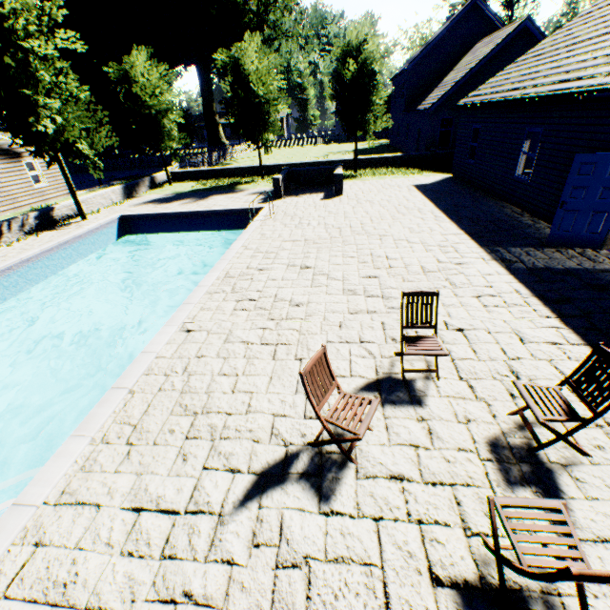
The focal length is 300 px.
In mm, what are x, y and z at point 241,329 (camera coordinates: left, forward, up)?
(1218, 5859, -467)

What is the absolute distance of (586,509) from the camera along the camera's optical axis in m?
2.87

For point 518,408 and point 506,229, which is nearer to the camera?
point 518,408

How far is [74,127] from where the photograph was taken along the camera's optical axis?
12953 mm

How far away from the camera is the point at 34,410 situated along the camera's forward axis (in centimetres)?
677

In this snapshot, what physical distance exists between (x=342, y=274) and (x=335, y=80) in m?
16.5

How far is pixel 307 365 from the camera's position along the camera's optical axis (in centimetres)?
320

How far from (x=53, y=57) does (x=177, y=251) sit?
8.64 m

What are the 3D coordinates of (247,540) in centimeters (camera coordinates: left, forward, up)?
(54, 286, -221)

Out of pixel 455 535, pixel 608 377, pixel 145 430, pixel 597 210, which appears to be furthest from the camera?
pixel 597 210

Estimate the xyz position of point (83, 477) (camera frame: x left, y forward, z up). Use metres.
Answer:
(2.56, 3.52, -1.99)

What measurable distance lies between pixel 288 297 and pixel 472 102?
47.8 feet

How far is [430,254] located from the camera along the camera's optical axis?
824 cm

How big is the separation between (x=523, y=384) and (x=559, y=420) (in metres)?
0.49

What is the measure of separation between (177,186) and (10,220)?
11515mm

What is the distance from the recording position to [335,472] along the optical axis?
3.35 meters

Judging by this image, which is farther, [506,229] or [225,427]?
[506,229]

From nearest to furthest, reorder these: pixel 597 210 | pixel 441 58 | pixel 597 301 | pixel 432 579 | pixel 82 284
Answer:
pixel 432 579
pixel 597 301
pixel 597 210
pixel 82 284
pixel 441 58

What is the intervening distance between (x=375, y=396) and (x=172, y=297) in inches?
398

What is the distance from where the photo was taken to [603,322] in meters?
5.20

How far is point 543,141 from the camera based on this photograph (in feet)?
31.8

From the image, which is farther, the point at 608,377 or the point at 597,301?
the point at 597,301

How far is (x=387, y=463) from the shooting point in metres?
3.39
